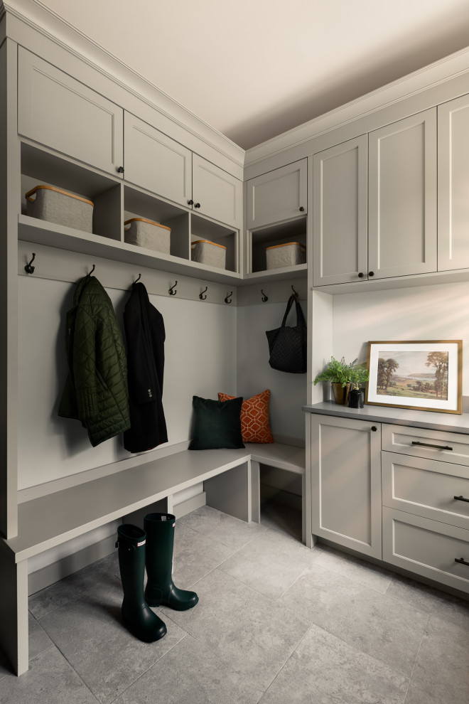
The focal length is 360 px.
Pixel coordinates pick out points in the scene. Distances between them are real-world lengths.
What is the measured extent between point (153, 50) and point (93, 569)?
2.79 meters

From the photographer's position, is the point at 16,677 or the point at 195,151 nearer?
the point at 16,677

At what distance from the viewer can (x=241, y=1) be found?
1.58 metres

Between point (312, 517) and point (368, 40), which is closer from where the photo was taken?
point (368, 40)

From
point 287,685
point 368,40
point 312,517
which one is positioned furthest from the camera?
point 312,517

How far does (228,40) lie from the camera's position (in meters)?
1.77

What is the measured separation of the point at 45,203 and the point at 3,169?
0.70 ft

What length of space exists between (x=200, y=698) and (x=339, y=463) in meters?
1.25

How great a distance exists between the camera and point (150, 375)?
2107 mm

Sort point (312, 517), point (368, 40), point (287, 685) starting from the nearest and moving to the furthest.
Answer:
point (287, 685)
point (368, 40)
point (312, 517)

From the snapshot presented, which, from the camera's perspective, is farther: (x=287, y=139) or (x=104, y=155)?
(x=287, y=139)

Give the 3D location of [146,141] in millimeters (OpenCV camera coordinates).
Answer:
(-491, -1170, 2016)

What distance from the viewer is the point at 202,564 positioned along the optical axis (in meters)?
2.09

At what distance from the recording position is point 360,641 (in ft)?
5.08

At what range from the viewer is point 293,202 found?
2.41 metres

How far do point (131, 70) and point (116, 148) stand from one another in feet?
1.22

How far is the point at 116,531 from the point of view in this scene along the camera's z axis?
7.47ft

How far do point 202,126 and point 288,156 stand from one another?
588mm

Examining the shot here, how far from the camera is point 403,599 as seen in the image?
180cm

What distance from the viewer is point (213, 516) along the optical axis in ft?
8.68

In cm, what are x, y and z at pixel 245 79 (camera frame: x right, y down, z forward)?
(6, -151, 202)

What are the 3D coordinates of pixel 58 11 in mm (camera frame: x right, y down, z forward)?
(-793, -1533, 1637)

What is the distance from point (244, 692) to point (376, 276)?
1965 mm
